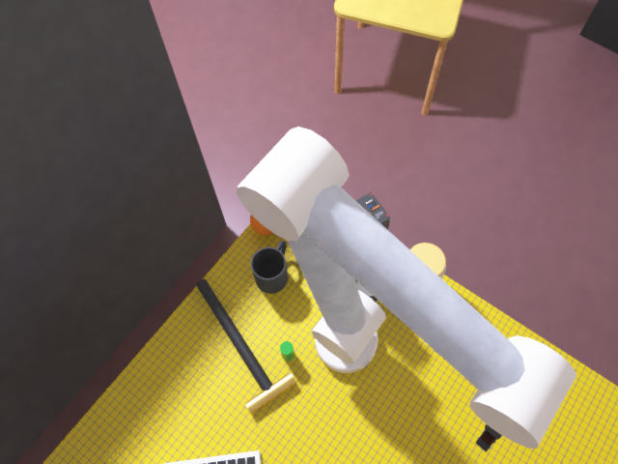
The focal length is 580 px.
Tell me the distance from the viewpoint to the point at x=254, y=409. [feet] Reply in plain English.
The point at x=254, y=409 has a depth from the camera of 3.9 ft.
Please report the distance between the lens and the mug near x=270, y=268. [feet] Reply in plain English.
The mug near x=270, y=268 appears at a camera distance of 4.4 ft.
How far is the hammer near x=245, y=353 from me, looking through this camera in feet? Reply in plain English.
The hammer near x=245, y=353 appears at a camera distance of 4.0 ft.
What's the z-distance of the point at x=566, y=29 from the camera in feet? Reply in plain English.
The point at x=566, y=29 lies at roughly 8.5 ft from the camera.
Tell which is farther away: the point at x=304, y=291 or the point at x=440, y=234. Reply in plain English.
Looking at the point at x=304, y=291 and the point at x=440, y=234, the one further back is the point at x=440, y=234.
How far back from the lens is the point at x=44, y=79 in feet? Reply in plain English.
The scene depth at the point at x=44, y=79 is 3.7 ft.
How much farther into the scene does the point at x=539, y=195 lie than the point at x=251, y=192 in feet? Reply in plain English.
Seen from the camera, the point at x=539, y=195 lies further off than the point at x=251, y=192 by about 5.0 ft.
